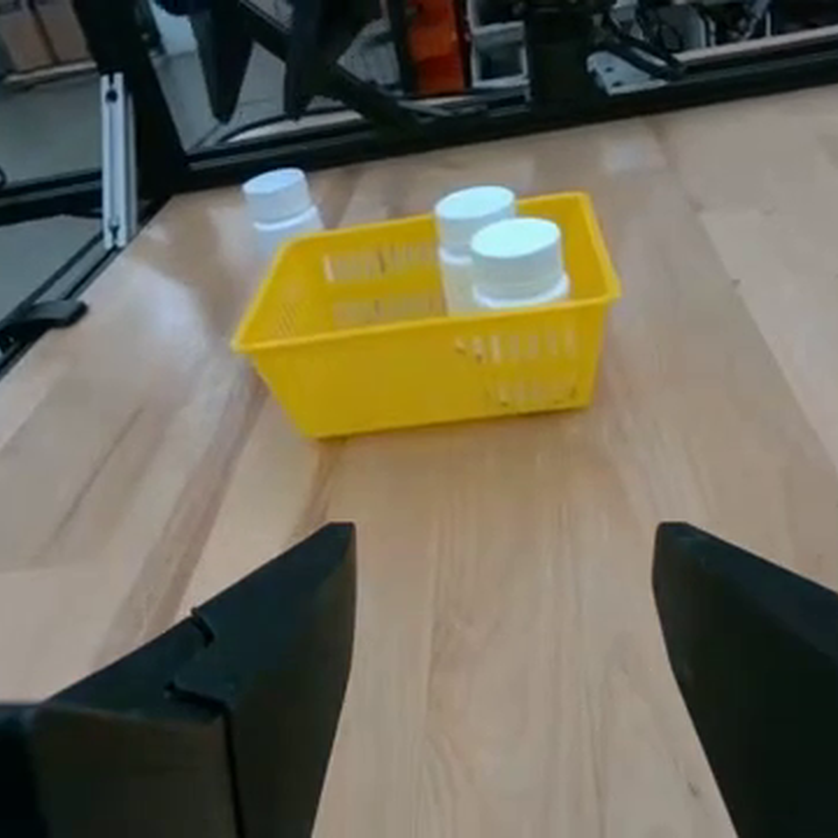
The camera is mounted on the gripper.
(1) Left or right of the gripper: the basket at pixel 427,350?
a: right
b: left
Solution: b
(2) Work out how far the basket at pixel 427,350 is from the camera's viewpoint.
a: 0.078 m
b: 0.299 m
c: 0.153 m
d: 0.040 m
Solution: b
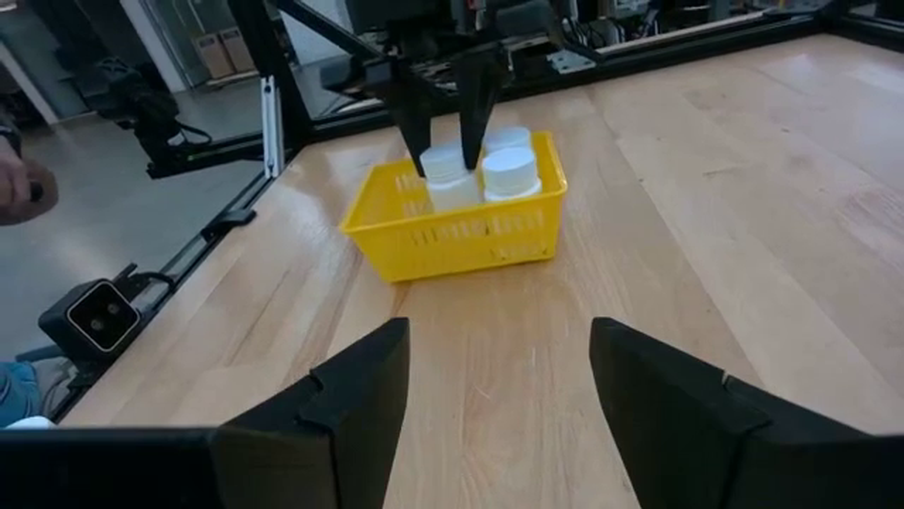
(3) Work out how far the basket at pixel 466,233 is from the camera's viewpoint.
a: 0.199 m
b: 0.308 m
c: 0.083 m
d: 0.129 m
Solution: b
